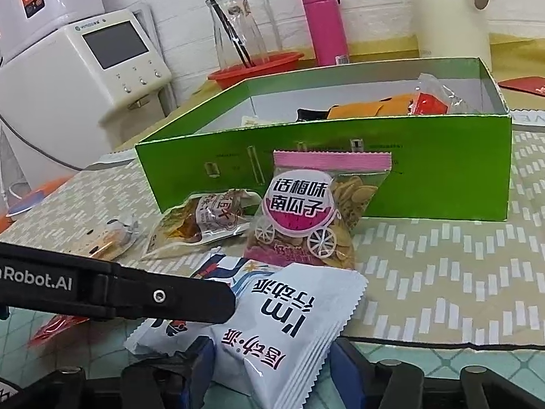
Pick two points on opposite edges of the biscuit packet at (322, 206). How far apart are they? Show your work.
Physical size ≈ 5.6 cm
Edge pixels: (267, 189), (360, 218)
Size in the image = sqrt((360 - 267)^2 + (218 - 189)^2) = 97 px
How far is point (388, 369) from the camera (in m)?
0.094
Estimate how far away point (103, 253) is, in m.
0.285
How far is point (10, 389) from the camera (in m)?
0.191
